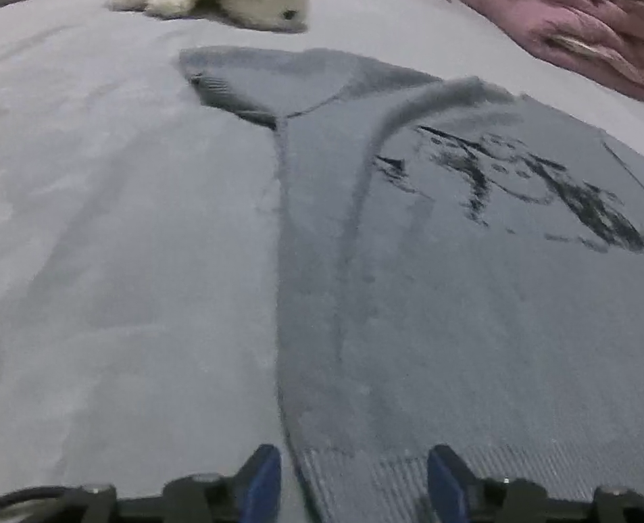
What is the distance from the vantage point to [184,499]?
0.283 ft

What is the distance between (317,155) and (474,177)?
120mm

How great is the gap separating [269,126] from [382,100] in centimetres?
12.3

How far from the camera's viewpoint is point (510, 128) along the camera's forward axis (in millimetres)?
479

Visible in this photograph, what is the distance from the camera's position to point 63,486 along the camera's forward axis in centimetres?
13.6

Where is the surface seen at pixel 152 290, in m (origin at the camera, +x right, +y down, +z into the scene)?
(-0.073, 0.011, 0.210)

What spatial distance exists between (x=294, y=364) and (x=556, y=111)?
1.825 ft

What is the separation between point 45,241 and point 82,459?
0.390 feet

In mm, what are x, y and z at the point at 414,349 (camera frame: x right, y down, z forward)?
(41, 38, 217)

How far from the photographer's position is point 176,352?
0.19 m

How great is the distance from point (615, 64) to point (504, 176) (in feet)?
2.67

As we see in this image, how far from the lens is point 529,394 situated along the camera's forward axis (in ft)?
0.69

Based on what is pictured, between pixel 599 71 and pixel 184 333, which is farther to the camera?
pixel 599 71

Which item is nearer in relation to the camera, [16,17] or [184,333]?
[184,333]

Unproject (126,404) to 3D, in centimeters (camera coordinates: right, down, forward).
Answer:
(-7.1, 4.9, 16.6)

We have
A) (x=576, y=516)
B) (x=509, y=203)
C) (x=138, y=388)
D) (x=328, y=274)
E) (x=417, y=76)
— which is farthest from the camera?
(x=417, y=76)

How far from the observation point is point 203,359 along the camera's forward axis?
18.9 centimetres

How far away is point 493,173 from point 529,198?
3.5 cm

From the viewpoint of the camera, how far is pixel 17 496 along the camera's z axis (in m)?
0.12

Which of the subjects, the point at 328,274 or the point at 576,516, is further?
the point at 328,274

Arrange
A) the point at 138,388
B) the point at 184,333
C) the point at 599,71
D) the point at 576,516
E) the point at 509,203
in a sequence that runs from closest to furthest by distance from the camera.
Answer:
1. the point at 576,516
2. the point at 138,388
3. the point at 184,333
4. the point at 509,203
5. the point at 599,71

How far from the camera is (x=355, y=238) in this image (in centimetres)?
27.0

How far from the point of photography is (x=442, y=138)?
0.41m
